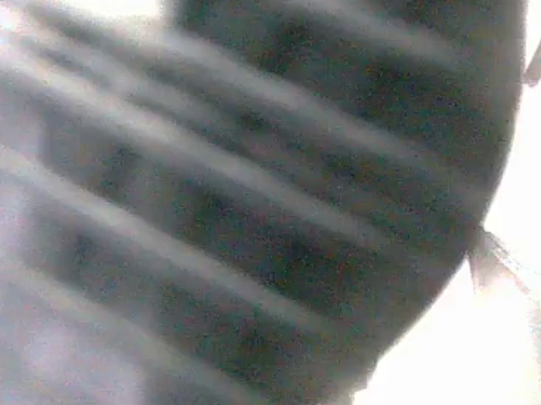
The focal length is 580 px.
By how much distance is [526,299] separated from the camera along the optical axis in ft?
0.335

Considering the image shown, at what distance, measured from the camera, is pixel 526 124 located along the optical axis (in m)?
0.525

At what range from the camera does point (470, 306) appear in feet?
1.407

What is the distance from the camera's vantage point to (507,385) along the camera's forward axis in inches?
4.55

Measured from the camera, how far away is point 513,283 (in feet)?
0.362

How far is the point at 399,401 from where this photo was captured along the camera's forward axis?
0.396m

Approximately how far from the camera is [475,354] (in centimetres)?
40.9
